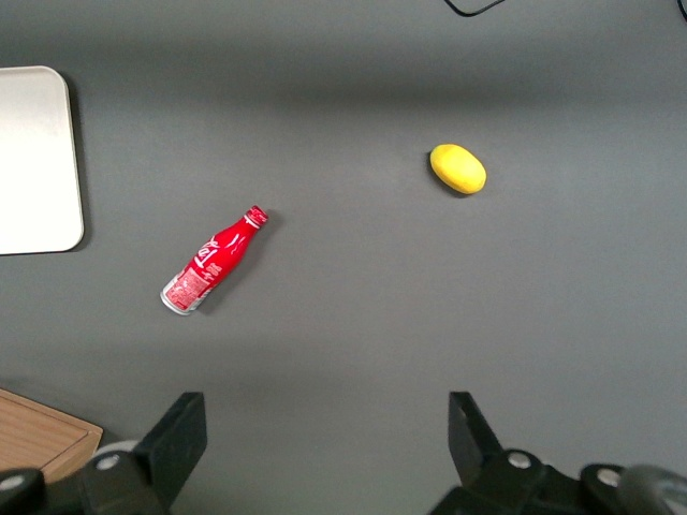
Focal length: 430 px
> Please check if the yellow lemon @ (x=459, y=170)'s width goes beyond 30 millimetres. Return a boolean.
true
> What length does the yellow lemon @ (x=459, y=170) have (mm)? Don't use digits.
seventy-seven millimetres
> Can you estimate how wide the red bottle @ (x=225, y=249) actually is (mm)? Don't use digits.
forty-six millimetres
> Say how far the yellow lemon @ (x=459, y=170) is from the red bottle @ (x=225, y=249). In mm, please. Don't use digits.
three hundred thirteen millimetres
